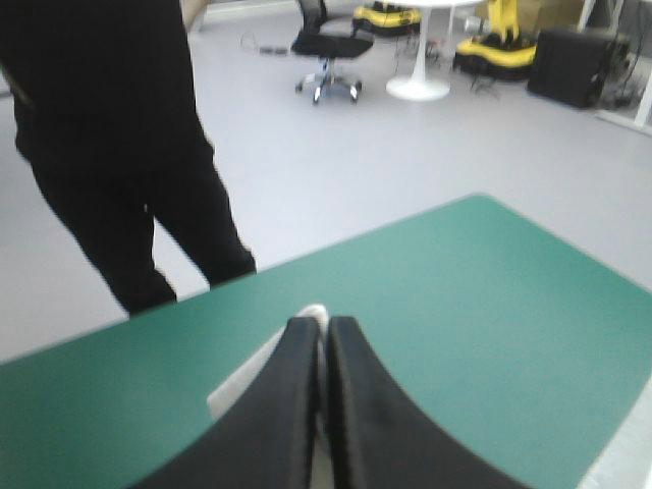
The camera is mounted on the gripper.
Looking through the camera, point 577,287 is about 0.838 m away.
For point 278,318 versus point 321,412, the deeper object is point 278,318.
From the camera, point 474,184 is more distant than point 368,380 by 2.472 m.
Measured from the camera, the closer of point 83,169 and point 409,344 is point 409,344.
